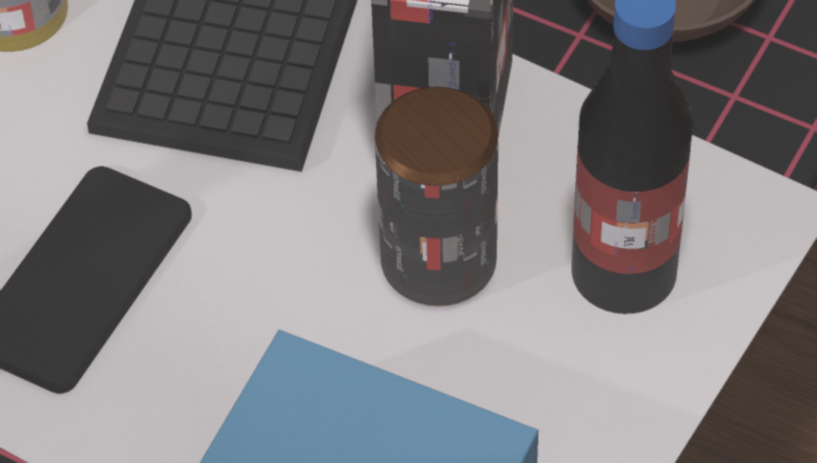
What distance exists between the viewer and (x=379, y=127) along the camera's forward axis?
1.44 metres

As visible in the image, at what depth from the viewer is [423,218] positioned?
1443 millimetres

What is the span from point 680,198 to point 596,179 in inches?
2.06

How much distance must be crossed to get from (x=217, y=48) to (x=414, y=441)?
33.0 centimetres

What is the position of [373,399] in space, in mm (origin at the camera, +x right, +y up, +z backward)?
(-18, -87, -1399)

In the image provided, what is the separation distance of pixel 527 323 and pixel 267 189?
0.578ft

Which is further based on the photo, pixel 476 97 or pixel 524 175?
pixel 524 175

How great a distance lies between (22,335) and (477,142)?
0.922 feet

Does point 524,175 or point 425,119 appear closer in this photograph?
point 425,119

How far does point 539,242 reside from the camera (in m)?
1.54

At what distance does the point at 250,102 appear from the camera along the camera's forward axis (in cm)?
158.0

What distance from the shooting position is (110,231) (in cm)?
153.9

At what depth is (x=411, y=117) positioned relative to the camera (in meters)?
1.44

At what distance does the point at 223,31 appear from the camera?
161.2 centimetres

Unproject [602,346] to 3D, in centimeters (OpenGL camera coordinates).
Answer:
(10.8, -6.4, -149.7)

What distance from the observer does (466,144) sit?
142.7 centimetres
